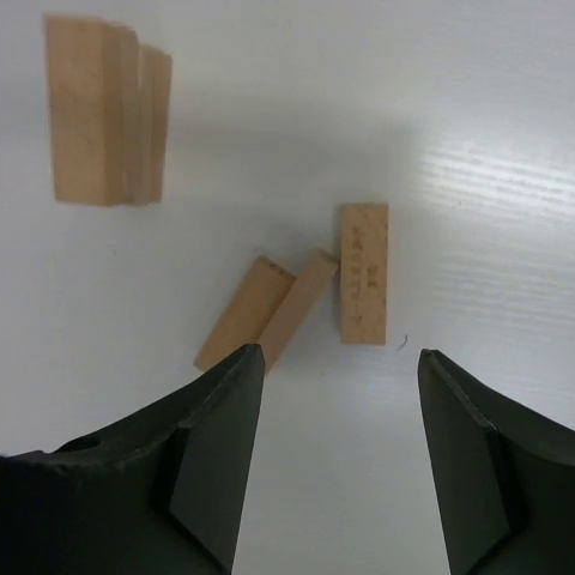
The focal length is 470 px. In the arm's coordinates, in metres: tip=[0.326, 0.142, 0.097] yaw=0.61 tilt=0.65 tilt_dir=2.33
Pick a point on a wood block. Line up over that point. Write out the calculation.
Wood block: at (82, 44)
Spot straight below the gripper: (360, 292)
Gap right in the picture: about -0.110 m
Gap up in the picture: about 0.111 m
Picture right, in the arm's axes = (cos(yaw), sin(yaw)) = (cos(0.61), sin(0.61)) = (0.820, 0.573)
Picture up, in the arm's axes = (-sin(yaw), cos(yaw)) = (-0.573, 0.820)
Move = gap right * picture right + gap up * picture up = -0.110 * (0.820, 0.573) + 0.111 * (-0.573, 0.820) = (-0.154, 0.028) m
Target = tip + move = (0.326, 0.142) + (-0.154, 0.028) = (0.172, 0.170) m
Length of the move = sqrt((-0.154)^2 + 0.028^2) = 0.157 m
Lined up before the move (within 0.02 m)? 0.157 >= 0.02, so no
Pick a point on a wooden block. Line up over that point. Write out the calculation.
Wooden block: at (364, 221)
Spot straight below the gripper: (360, 292)
Gap right in the picture: about 0.002 m
Gap up in the picture: about 0.038 m
Picture right, in the arm's axes = (cos(yaw), sin(yaw)) = (cos(0.61), sin(0.61)) = (0.820, 0.573)
Picture up, in the arm's axes = (-sin(yaw), cos(yaw)) = (-0.573, 0.820)
Move = gap right * picture right + gap up * picture up = 0.002 * (0.820, 0.573) + 0.038 * (-0.573, 0.820) = (-0.020, 0.032) m
Target = tip + move = (0.326, 0.142) + (-0.020, 0.032) = (0.306, 0.174) m
Length of the move = sqrt((-0.020)^2 + 0.032^2) = 0.038 m
Lined up before the move (within 0.02 m)? 0.038 >= 0.02, so no
